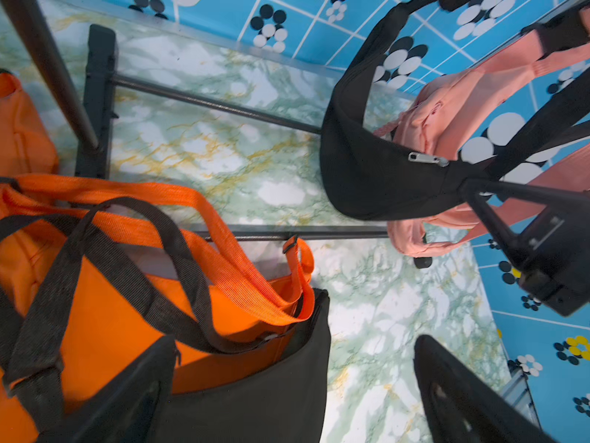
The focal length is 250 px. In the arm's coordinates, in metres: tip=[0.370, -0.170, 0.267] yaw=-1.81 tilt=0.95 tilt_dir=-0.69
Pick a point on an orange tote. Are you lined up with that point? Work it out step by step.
Orange tote: at (97, 307)
Going straight down, the gripper lands at: (192, 322)
Error right in the picture ≈ -0.083 m
Error up in the picture ≈ 0.014 m
Picture right, in the arm's axes = (cos(yaw), sin(yaw)) = (cos(-1.81), sin(-1.81)) = (-0.237, -0.972)
Picture up, in the arm's axes = (-sin(yaw), cos(yaw)) = (0.972, -0.237)
Move = error right × picture right + error up × picture up = -0.083 × (-0.237, -0.972) + 0.014 × (0.972, -0.237) = (0.033, 0.077) m
Goal = tip + move = (0.370, -0.170) + (0.033, 0.077) = (0.403, -0.093) m
Distance to move = √(0.033² + 0.077²) = 0.084 m
Lined up (within 0.02 m)? 0.084 ≥ 0.02, so no
